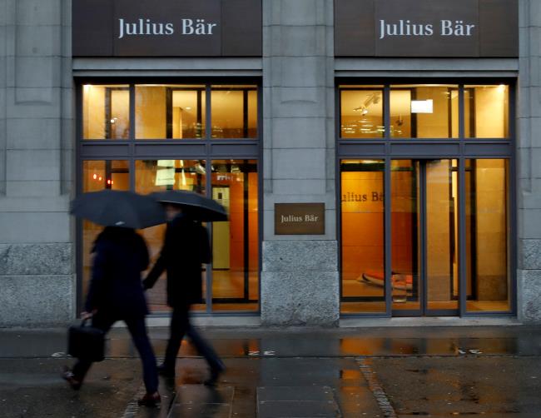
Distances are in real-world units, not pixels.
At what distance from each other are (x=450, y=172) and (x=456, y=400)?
18.5 feet

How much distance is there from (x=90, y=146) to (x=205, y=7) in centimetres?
292

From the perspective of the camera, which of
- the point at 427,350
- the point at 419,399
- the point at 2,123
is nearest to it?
the point at 419,399

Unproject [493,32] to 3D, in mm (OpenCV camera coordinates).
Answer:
(3596, -2843, 11914)

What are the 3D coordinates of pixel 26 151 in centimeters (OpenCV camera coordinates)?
(-381, -90, 1152)

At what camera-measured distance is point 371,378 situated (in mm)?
8211

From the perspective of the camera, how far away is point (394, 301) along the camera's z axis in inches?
483

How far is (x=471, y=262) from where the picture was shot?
40.5 feet

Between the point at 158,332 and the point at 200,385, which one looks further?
the point at 158,332

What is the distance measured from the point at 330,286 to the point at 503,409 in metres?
4.74

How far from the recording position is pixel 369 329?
1141cm

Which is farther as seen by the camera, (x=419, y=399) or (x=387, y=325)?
(x=387, y=325)

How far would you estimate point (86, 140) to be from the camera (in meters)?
12.1

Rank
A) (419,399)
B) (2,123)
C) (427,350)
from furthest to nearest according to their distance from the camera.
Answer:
(2,123) > (427,350) > (419,399)

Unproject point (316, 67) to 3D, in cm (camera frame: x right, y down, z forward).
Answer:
(73, -224, 1166)

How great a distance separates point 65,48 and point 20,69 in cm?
77

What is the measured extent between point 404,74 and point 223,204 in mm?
3620

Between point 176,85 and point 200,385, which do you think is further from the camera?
point 176,85

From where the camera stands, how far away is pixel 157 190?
12.1 metres

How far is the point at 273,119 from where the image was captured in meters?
11.7

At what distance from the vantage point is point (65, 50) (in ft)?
38.3

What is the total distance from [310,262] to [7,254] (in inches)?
186

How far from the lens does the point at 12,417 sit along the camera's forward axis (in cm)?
675
